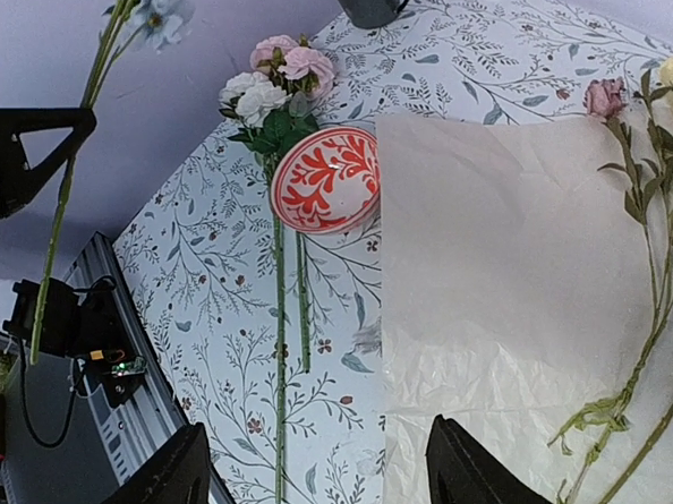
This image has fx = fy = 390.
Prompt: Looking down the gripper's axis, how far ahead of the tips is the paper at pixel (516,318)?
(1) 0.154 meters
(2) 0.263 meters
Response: (1) 0.154 meters

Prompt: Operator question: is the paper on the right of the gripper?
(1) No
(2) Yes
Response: (2) Yes

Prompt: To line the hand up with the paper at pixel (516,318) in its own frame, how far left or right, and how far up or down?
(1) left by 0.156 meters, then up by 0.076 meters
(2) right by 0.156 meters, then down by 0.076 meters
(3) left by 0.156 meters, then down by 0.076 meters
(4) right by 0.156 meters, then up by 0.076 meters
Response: (2) right by 0.156 meters, then down by 0.076 meters

